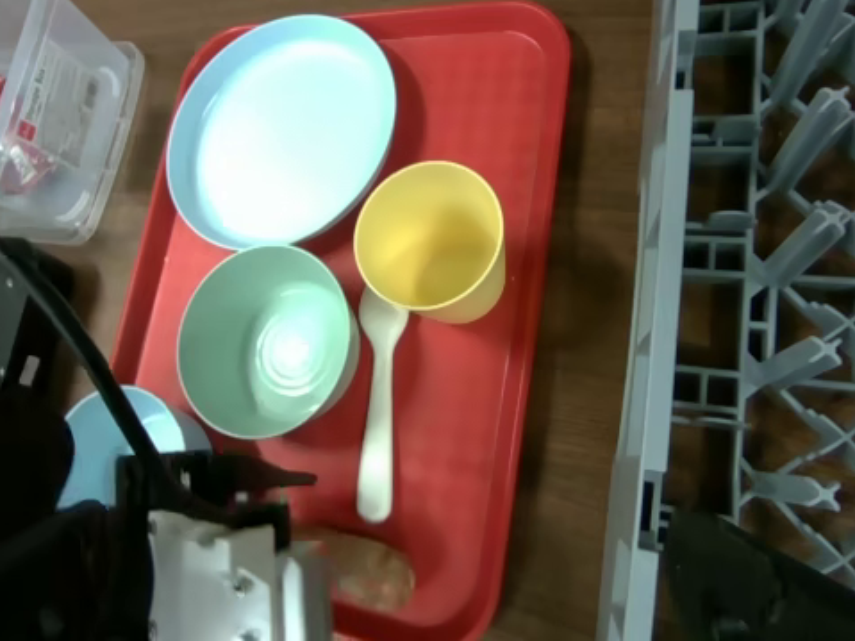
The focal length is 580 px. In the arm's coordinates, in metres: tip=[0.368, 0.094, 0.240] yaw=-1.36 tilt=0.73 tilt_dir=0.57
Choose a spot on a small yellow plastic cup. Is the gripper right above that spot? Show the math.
Small yellow plastic cup: at (431, 240)
Where the gripper would land: (524, 485)
Error right in the image ~ -0.045 m
Error up in the image ~ 0.140 m
Image right, in the arm's axes = (cos(yaw), sin(yaw)) = (cos(-1.36), sin(-1.36)) = (0.209, -0.978)
Image up, in the arm's axes = (-sin(yaw), cos(yaw)) = (0.978, 0.209)
Move = error right * image right + error up * image up = -0.045 * (0.209, -0.978) + 0.140 * (0.978, 0.209) = (0.128, 0.073) m
Target = tip + move = (0.368, 0.094) + (0.128, 0.073) = (0.496, 0.167) m
Distance to move = sqrt(0.128**2 + 0.073**2) = 0.147 m
Lined up (within 0.02 m)? 0.147 >= 0.02, so no
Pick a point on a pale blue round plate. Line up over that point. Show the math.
Pale blue round plate: at (284, 133)
Where the gripper would land: (524, 485)
Error right in the image ~ -0.163 m
Error up in the image ~ 0.252 m
Image right, in the arm's axes = (cos(yaw), sin(yaw)) = (cos(-1.36), sin(-1.36)) = (0.209, -0.978)
Image up, in the arm's axes = (-sin(yaw), cos(yaw)) = (0.978, 0.209)
Move = error right * image right + error up * image up = -0.163 * (0.209, -0.978) + 0.252 * (0.978, 0.209) = (0.212, 0.212) m
Target = tip + move = (0.368, 0.094) + (0.212, 0.212) = (0.580, 0.306) m
Distance to move = sqrt(0.212**2 + 0.212**2) = 0.300 m
Lined up to begin with (within 0.02 m)? 0.300 >= 0.02, so no
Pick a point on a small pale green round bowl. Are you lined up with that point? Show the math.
Small pale green round bowl: at (270, 338)
Where the gripper would land: (524, 485)
Error right in the image ~ -0.159 m
Error up in the image ~ 0.092 m
Image right, in the arm's axes = (cos(yaw), sin(yaw)) = (cos(-1.36), sin(-1.36)) = (0.209, -0.978)
Image up, in the arm's axes = (-sin(yaw), cos(yaw)) = (0.978, 0.209)
Move = error right * image right + error up * image up = -0.159 * (0.209, -0.978) + 0.092 * (0.978, 0.209) = (0.057, 0.175) m
Target = tip + move = (0.368, 0.094) + (0.057, 0.175) = (0.425, 0.269) m
Distance to move = sqrt(0.057**2 + 0.175**2) = 0.184 m
Lined up (within 0.02 m)? 0.184 >= 0.02, so no
